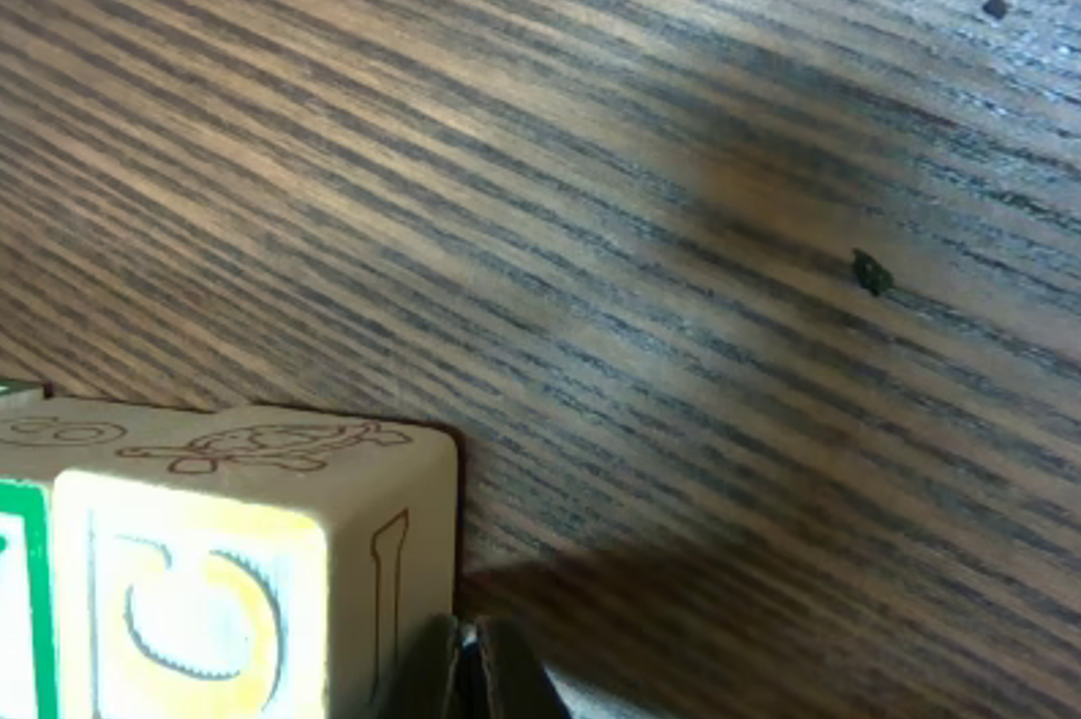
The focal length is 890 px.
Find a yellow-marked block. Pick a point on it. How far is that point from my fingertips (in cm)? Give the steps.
Where the fingertips would meet: at (458, 664), depth: about 9.5 cm
Yellow-marked block: at (254, 543), depth: about 7.8 cm
Ahead = object depth - fingertip depth = 7.8 - 9.5 = -1.7 cm
Right of the fingertips: about -1.8 cm
Down from the fingertips: about -1.7 cm
Total distance = sqrt(ahead^2 + right^2 + down^2) = sqrt((-1.7)^2 + (-1.8)^2 + (-1.7)^2) = 3.0 cm
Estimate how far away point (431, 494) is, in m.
0.096
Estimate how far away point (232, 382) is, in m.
0.113
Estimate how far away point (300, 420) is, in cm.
10.5
